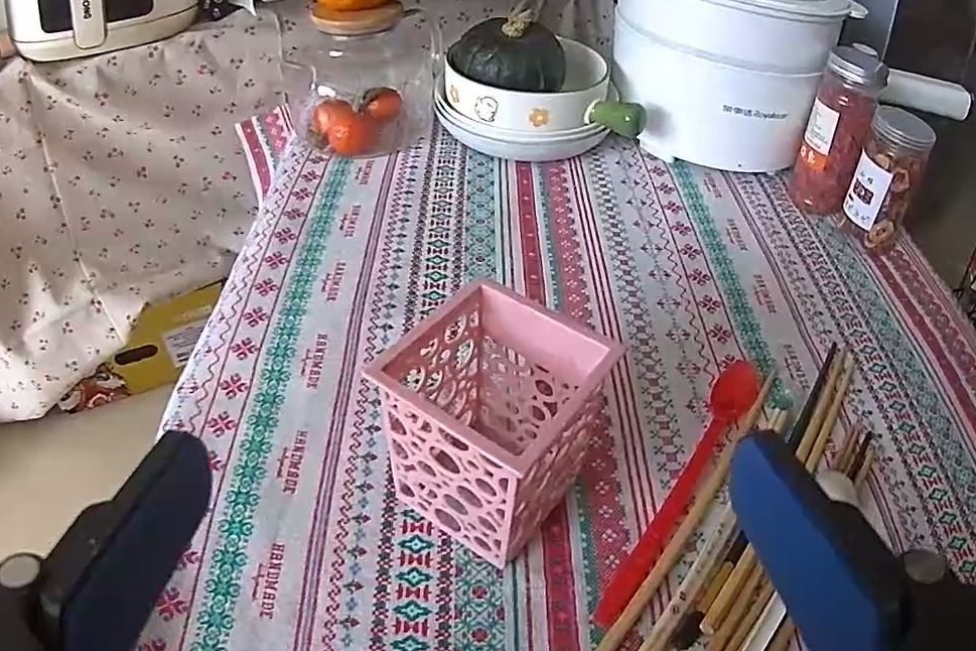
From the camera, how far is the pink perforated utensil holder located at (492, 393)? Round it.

The pink perforated utensil holder located at (492, 393) appears at a camera distance of 31 centimetres.

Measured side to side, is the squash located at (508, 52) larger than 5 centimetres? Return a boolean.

true

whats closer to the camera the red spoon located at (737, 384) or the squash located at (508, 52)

Between the red spoon located at (737, 384) and the squash located at (508, 52), the lens is nearest to the red spoon.

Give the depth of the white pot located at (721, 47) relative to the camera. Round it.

The image puts the white pot located at (721, 47) at a depth of 46 centimetres.

